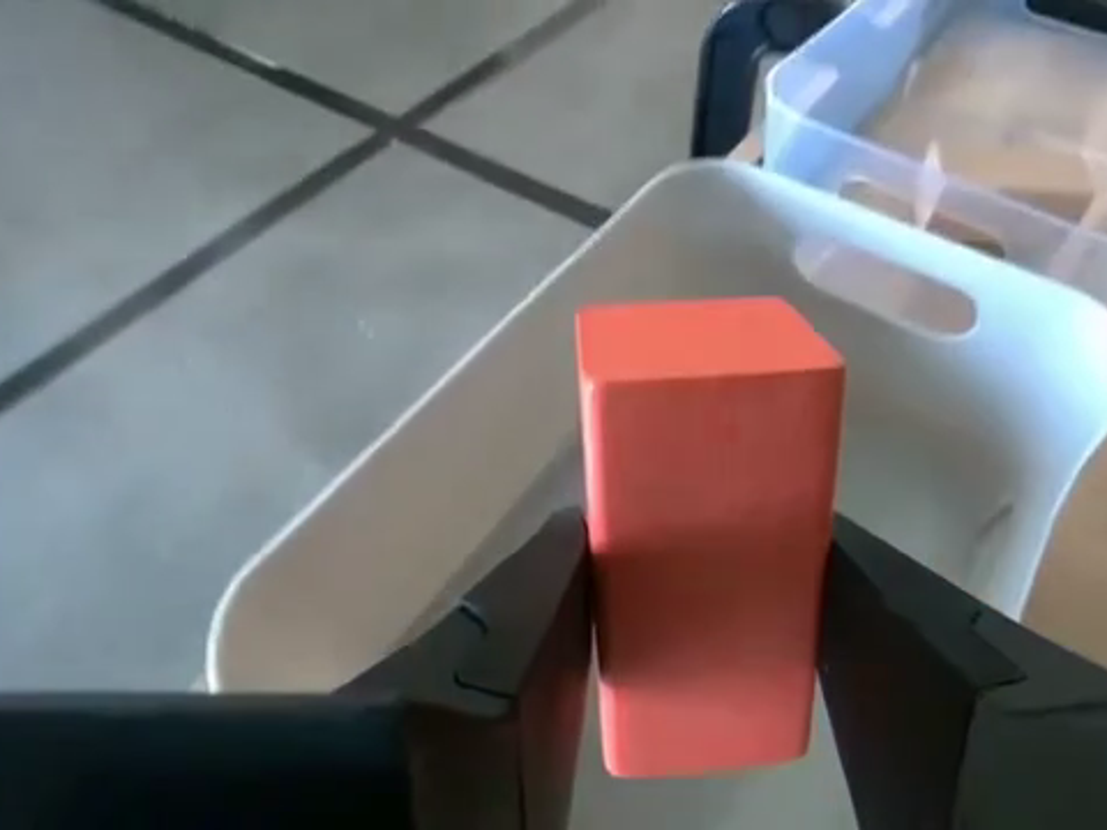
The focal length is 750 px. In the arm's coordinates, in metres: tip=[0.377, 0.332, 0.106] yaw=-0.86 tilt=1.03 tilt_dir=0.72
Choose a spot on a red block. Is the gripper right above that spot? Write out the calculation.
Red block: pixel (711, 519)
Going straight down, the gripper lands at: (704, 552)
Offset right in the picture ≈ 0.000 m
Offset up in the picture ≈ -0.008 m (as if seen from straight overhead; perspective puts the point's pixel above the landing spot)
Picture right, in the arm's axes = (cos(yaw), sin(yaw)) = (cos(-0.86), sin(-0.86)) = (0.652, -0.758)
Picture up, in the arm's axes = (-sin(yaw), cos(yaw)) = (0.758, 0.652)
Move = offset right · picture right + offset up · picture up = 0.000 · (0.652, -0.758) + (-0.008) · (0.758, 0.652) = (-0.006, -0.005) m
Goal = tip + move = (0.377, 0.332) + (-0.006, -0.005) = (0.371, 0.327) m
Length of the move = √((-0.006)² + (-0.005)²) = 0.008 m
Lined up (within 0.02 m)? 0.008 < 0.02, so yes
